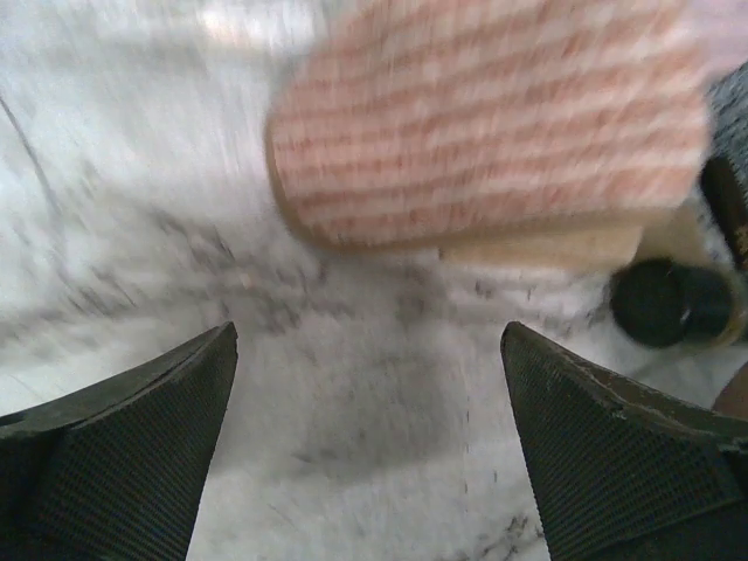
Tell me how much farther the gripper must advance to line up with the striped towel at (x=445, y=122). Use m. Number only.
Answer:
0.077
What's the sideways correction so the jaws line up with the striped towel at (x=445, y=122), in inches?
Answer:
right 1.3
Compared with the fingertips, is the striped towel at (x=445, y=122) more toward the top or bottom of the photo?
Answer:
top
